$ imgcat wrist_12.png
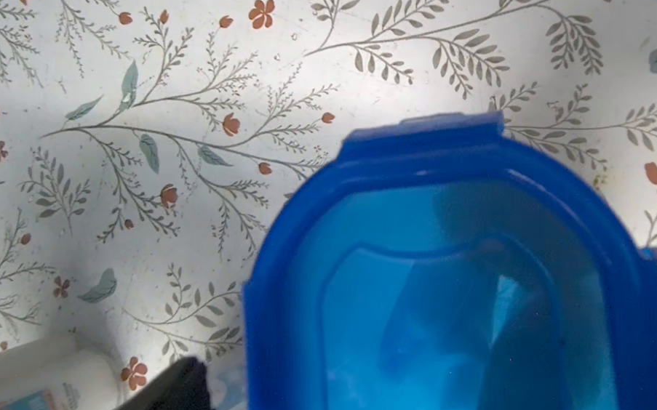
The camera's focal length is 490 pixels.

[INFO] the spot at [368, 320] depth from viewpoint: 10.5 cm
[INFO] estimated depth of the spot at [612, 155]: 20.5 cm
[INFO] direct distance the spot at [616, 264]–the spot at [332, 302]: 5.6 cm
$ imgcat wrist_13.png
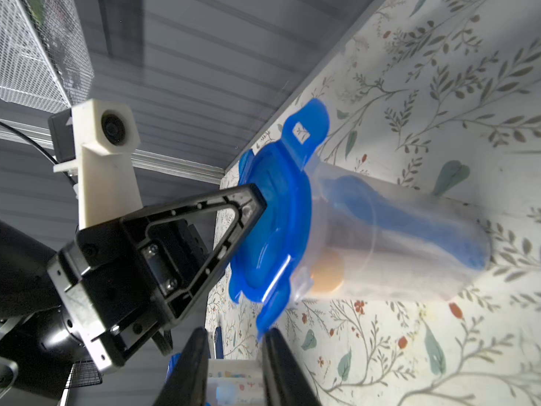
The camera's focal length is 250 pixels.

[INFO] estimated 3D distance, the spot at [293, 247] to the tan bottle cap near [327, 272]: 2.8 cm
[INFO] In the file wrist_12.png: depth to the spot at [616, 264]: 8.2 cm
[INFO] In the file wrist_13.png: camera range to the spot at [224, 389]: 27.6 cm
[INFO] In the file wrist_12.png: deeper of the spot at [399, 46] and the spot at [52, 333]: The spot at [52, 333]
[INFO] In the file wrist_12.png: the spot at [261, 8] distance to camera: 28.3 cm
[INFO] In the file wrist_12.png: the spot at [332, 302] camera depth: 10.8 cm
